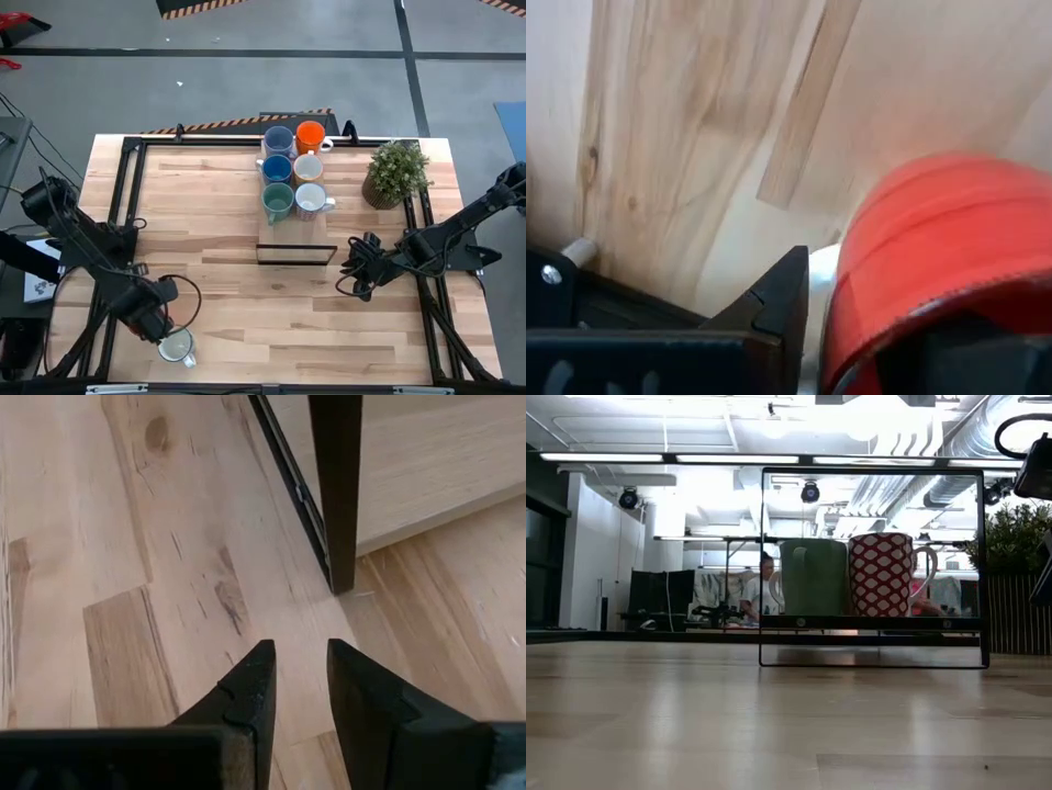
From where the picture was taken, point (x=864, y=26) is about 5.1 inches away.
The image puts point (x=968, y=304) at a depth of 2.4 inches.
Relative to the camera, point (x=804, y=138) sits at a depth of 6.0 inches.
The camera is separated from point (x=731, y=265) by 7.3 inches.
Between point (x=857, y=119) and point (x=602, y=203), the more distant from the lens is point (x=602, y=203).
